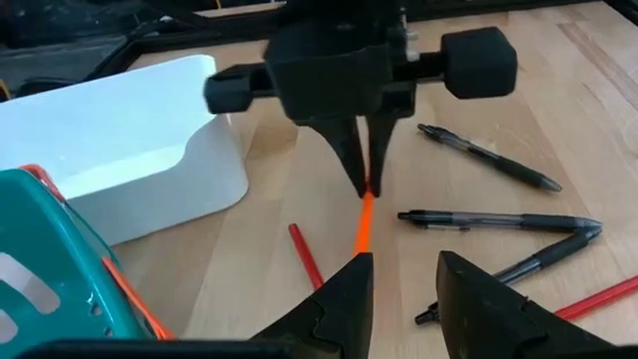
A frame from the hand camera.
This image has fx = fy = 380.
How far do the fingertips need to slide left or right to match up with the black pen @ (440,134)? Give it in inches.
Close to 2.0 inches right.
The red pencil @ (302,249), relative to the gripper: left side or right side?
Looks like left.
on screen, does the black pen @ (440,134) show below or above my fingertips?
The black pen @ (440,134) appears above the fingertips in the photo.
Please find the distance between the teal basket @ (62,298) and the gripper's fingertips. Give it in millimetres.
280 millimetres away.
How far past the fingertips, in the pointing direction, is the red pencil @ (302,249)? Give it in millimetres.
149 millimetres from the fingertips.
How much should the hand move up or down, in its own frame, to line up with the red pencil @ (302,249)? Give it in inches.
Shift 2.7 inches down.
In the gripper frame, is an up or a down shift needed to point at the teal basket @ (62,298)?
Go down.
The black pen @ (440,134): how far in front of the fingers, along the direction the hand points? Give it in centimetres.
Approx. 25.4 centimetres.
